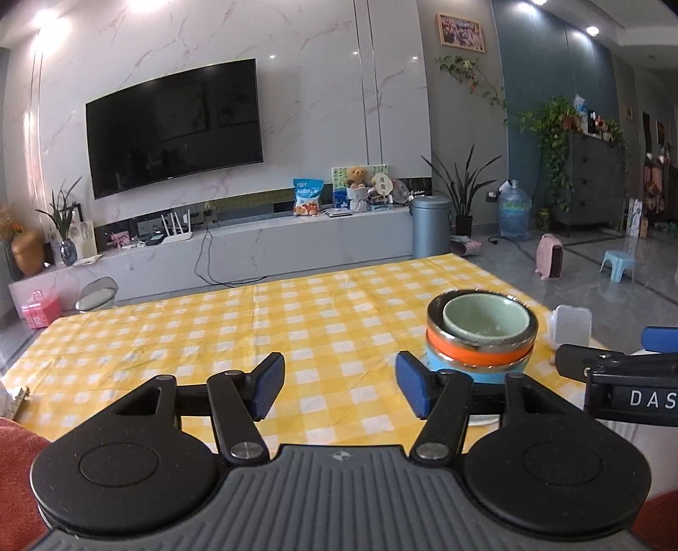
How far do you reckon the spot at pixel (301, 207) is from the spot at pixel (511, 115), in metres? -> It's about 1.792 metres.
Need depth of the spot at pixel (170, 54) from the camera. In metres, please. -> Estimated at 1.375 metres.
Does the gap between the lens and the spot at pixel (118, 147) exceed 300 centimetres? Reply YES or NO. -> NO
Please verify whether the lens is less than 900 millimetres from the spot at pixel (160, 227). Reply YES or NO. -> NO
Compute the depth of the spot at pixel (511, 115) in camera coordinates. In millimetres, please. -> 1961 millimetres or so.
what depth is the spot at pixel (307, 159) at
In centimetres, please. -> 184.0 centimetres from the camera.
